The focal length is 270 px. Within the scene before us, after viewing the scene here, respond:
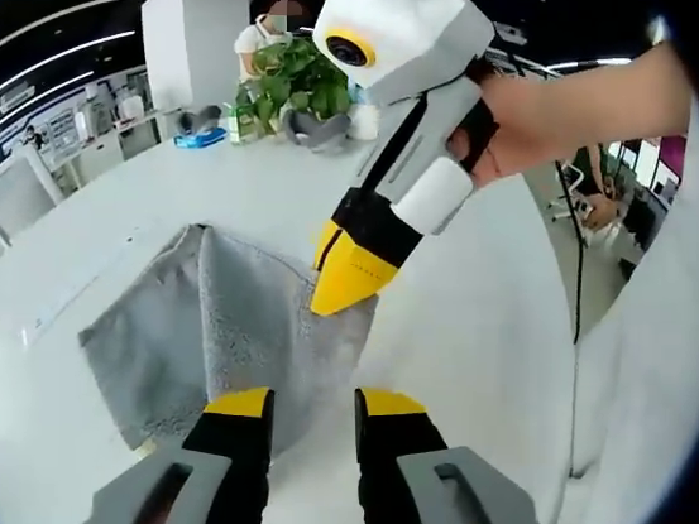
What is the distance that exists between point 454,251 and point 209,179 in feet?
1.45

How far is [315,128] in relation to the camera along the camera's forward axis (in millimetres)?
590

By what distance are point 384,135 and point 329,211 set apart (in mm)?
222

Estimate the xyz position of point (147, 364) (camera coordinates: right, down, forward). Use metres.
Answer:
(-0.147, 0.075, 0.144)

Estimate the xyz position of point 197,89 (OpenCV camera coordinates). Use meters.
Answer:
(-1.687, -2.028, 2.236)

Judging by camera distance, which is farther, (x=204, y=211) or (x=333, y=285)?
(x=204, y=211)

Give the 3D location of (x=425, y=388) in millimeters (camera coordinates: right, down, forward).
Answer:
(58, 93, 178)

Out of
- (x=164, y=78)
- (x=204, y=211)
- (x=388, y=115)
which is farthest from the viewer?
(x=164, y=78)

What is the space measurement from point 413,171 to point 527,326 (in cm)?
22.1

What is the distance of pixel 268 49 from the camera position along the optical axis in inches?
21.41

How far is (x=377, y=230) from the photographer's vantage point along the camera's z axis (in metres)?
0.11

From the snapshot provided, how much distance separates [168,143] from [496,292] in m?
1.04

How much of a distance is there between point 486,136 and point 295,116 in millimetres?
594

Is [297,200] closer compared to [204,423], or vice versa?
[204,423]

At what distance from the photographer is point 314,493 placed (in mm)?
117

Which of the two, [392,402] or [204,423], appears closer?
[204,423]

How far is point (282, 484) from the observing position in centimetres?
12.0

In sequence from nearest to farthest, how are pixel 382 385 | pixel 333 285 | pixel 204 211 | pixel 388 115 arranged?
pixel 333 285
pixel 388 115
pixel 382 385
pixel 204 211

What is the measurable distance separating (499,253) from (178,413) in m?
0.37

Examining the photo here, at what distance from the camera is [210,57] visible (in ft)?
7.06

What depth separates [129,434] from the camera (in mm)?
104

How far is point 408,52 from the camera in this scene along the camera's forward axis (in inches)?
3.28

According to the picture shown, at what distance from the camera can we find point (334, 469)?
0.13m
